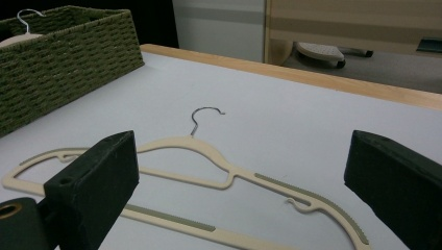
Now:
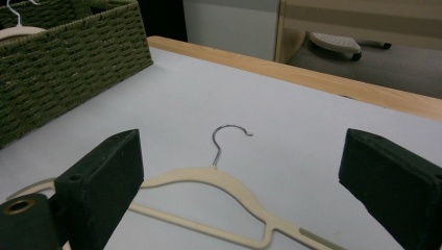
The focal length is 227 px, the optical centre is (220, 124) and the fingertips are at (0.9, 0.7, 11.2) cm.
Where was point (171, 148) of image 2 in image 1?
[157, 125]
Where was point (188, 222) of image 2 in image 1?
[167, 174]
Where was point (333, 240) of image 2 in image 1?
[280, 180]
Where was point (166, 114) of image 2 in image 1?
[154, 101]
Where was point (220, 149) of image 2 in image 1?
[197, 124]
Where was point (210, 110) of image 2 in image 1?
[191, 97]
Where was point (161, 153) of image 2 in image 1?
[148, 129]
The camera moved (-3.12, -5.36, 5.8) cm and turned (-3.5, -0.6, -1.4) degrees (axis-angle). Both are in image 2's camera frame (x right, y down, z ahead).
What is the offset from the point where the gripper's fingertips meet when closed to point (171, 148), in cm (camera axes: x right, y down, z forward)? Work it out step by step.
Match in image 1: (157, 125)
Lens distortion: small
Without the rotation = (157, 125) rotated by (3.5, 0.6, 1.4) degrees = (160, 110)
Shift in y = 110 - 148 = -38 px
Pixels from centre = 110 - 124 = -14 px
Depth = (focal length * move down - pixels from centre * move ahead) / shift = (227 * (-5.36) - (-14) * 5.8) / (-38) = (-1216.72 - (-81.2)) / (-38) = -1135.52 / (-38) = 29.9 cm
Right of the camera = (x - centre x) * depth / focal length = (171 - 220) * 29.9 / 227 = -6.5 cm
Down from the camera = (y - centre y) * depth / focal length = (148 - 124) * 29.9 / 227 = 3.2 cm
From the fingertips = (right, down, depth) - fingertips = (-6.5, 3.2, 29.9) - (0.9, 0.7, 11.2) = (-7.4, 2.5, 18.7) cm
Would the fingertips close on that exact spot? no
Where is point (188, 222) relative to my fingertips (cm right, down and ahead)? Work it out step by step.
Match in image 1: (167, 174)
Lens distortion: small
Without the rotation = (167, 174) rotated by (3.5, 0.6, 1.4) degrees = (169, 158)
Shift in y = 158 - 222 = -64 px
Pixels from centre = 158 - 124 = 34 px
Depth = (focal length * move down - pixels from centre * move ahead) / shift = (227 * (-5.36) - 34 * 5.8) / (-64) = (-1216.72 - 197.2) / (-64) = -1413.92 / (-64) = 22.1 cm
Right of the camera = (x - centre x) * depth / focal length = (188 - 220) * 22.1 / 227 = -3.1 cm
Down from the camera = (y - centre y) * depth / focal length = (222 - 124) * 22.1 / 227 = 9.5 cm
From the fingertips = (right, down, depth) - fingertips = (-3.1, 9.5, 22.1) - (0.9, 0.7, 11.2) = (-4.0, 8.8, 10.9) cm
Would the fingertips close on that exact spot? no
